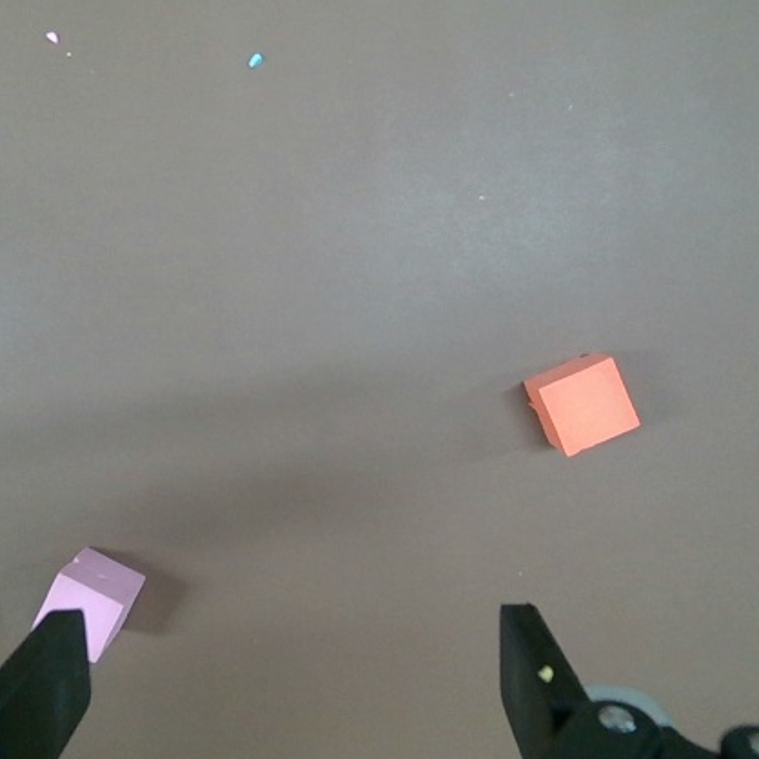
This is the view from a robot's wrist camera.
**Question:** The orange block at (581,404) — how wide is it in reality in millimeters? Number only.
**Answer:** 67

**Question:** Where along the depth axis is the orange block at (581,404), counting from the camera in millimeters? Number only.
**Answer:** 541

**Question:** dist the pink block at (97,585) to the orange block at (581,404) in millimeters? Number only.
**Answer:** 424

